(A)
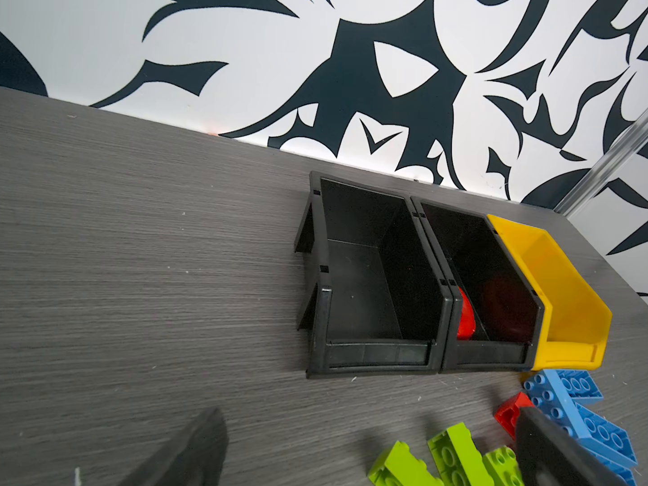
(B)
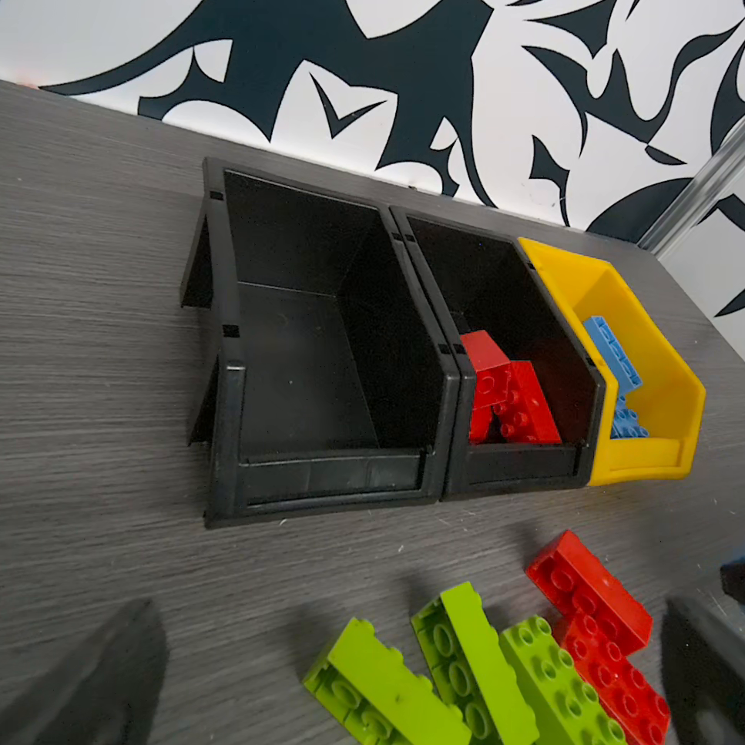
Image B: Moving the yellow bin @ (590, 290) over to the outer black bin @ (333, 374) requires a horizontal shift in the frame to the left.
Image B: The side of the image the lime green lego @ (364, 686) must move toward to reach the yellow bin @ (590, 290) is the right.
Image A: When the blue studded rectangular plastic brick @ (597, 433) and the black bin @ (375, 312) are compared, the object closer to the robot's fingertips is the black bin.
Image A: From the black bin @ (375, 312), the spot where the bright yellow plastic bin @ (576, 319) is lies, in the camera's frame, 26 cm right, 2 cm down and 6 cm forward.
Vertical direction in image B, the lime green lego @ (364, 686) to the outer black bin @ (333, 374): up.
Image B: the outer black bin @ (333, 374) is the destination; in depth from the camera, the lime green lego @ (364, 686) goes farther
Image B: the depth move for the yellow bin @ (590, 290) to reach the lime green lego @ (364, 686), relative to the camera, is closer
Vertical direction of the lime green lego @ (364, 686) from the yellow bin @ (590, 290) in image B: down
